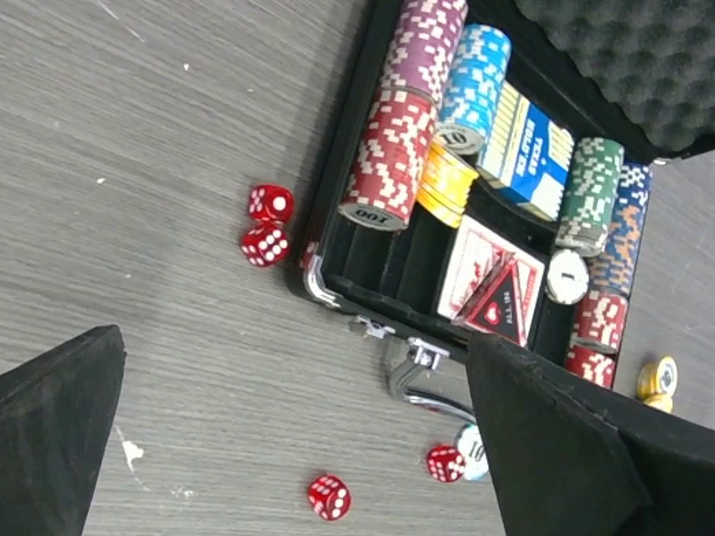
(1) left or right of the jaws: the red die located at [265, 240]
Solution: Left
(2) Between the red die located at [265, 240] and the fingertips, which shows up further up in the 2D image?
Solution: The red die located at [265, 240]
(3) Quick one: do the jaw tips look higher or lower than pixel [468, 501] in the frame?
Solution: Higher
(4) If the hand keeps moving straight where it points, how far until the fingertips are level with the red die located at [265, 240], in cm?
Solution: 12 centimeters
